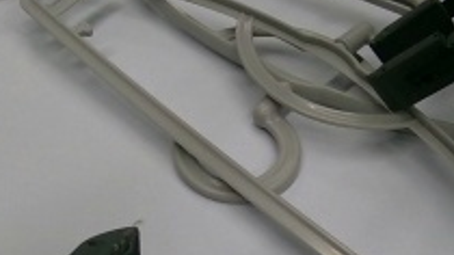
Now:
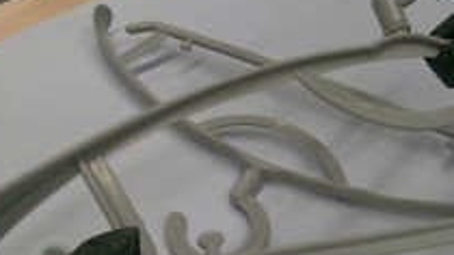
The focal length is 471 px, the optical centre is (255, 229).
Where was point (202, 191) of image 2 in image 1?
[219, 107]
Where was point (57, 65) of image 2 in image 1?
out of view
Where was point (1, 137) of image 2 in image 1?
out of view
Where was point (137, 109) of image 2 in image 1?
[145, 15]
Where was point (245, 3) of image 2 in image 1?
out of view
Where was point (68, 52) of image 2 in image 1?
out of view
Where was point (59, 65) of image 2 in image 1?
out of view
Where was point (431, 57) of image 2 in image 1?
moved
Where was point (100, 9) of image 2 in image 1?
out of view
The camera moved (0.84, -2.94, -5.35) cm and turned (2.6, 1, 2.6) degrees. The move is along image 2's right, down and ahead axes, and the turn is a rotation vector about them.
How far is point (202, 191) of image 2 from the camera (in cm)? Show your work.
Match in image 1: (219, 107)
Lens distortion: small
Corrected for the turn = (219, 107) rotated by (-2.6, -1, -2.6) degrees = (206, 131)
Shift in y = 131 - 191 = -60 px
Pixels from centre = 131 - 229 = -98 px
Depth = (focal length × move down - pixels from centre × move ahead) / shift = (471 × (-2.94) - (-98) × (-5.35)) / (-60) = (-1384.74 - 524.3) / (-60) = -1909.04 / (-60) = 31.8 cm
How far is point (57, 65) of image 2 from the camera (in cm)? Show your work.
Match in image 1: out of view, so can't triangulate
Depth ≈ 39.3 cm
